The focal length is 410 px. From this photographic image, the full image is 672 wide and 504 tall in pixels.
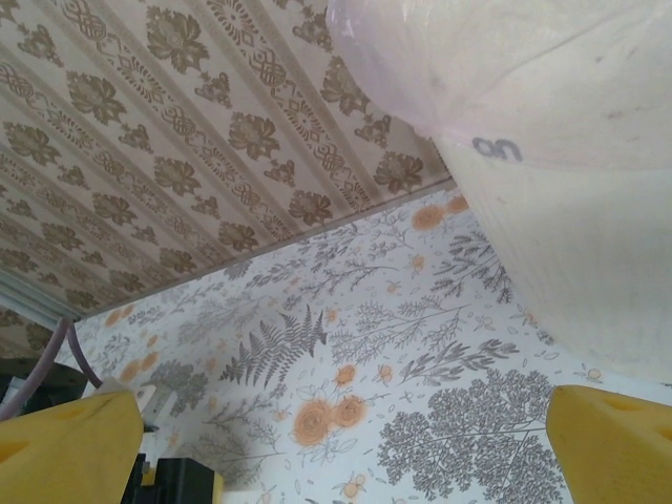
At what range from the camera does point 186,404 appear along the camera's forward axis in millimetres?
514

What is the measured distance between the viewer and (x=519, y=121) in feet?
0.478

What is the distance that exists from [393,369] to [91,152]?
493 mm

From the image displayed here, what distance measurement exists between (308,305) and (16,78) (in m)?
0.443

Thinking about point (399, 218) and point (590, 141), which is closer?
point (590, 141)

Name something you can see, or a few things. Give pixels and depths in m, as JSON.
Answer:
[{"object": "bin", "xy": [588, 210], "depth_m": 0.167}]

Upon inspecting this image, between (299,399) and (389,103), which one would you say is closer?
(389,103)

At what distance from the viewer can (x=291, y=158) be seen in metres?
0.543

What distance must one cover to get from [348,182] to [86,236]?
465mm

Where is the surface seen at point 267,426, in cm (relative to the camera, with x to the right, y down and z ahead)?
(-7.6, 18.4, 42.9)

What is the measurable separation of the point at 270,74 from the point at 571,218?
0.383 m

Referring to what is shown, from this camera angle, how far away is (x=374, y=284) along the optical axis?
478mm

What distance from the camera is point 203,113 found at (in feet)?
1.649

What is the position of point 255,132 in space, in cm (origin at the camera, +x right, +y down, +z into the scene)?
(-10.5, -15.0, 51.8)

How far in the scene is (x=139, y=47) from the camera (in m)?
0.447

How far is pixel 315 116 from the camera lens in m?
0.496

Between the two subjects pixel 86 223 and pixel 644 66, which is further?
pixel 86 223

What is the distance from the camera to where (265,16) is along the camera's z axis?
415 millimetres
